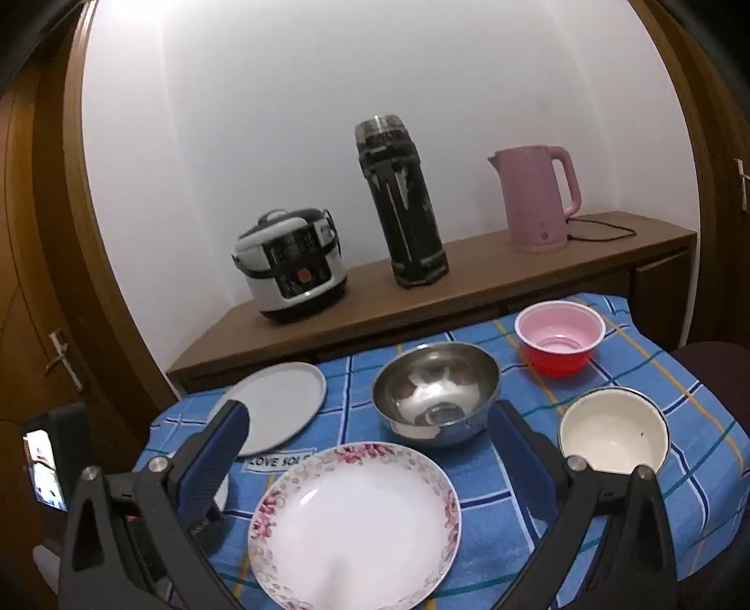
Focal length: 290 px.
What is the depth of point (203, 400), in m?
0.510
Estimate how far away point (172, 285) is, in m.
0.622
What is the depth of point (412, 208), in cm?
47.6
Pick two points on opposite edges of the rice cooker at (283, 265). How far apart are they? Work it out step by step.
Real span ~ 20.2 cm
Edge pixels: (246, 279), (340, 244)
Apparent span = sqrt((340 - 246)**2 + (279 - 244)**2) = 100 px
